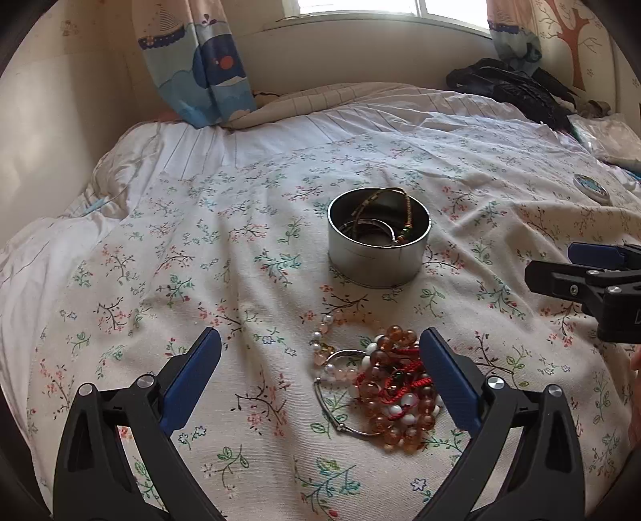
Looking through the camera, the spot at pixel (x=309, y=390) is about 0.14 m away.
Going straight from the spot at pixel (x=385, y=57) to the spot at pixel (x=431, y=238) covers 1.06 m.
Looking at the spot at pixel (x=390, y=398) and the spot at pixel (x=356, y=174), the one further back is the spot at pixel (x=356, y=174).
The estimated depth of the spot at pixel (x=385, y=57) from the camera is 0.79 m.
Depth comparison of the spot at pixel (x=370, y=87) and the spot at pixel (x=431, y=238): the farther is the spot at pixel (x=370, y=87).
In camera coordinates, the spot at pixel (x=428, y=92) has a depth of 0.66 m.
